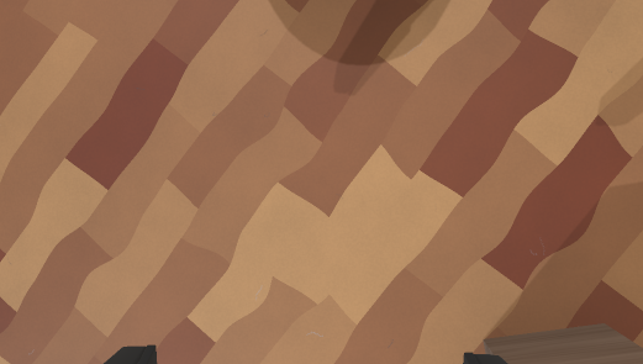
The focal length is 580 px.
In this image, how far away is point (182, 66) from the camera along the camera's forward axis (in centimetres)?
20.8

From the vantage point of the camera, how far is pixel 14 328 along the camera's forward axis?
0.21 metres

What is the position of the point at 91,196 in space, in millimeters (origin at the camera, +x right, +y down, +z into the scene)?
(-86, 6, 212)

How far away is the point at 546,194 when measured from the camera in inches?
7.92

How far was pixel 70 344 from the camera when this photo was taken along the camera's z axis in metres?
0.21

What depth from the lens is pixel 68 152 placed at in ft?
0.70

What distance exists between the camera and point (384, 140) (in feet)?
0.67

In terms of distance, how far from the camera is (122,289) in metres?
0.21

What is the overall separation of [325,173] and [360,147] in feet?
0.05

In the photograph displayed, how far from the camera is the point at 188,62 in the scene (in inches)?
8.19

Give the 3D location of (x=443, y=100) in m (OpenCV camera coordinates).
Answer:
(0.042, -0.028, 0.202)

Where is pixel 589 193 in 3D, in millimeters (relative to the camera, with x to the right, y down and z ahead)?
(89, 4, 200)

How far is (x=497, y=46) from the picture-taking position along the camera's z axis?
0.659 feet
